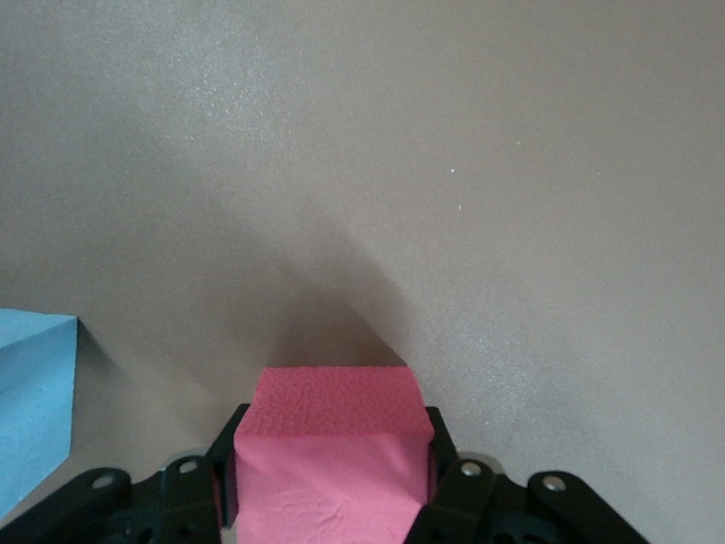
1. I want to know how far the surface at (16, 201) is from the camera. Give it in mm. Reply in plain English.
From the viewpoint of this photo, the surface at (16, 201) is 164 millimeters away.
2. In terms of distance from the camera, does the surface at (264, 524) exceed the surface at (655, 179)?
No.
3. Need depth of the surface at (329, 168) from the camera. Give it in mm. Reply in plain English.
Relative to the camera, the surface at (329, 168) sits at a depth of 171 millimeters.
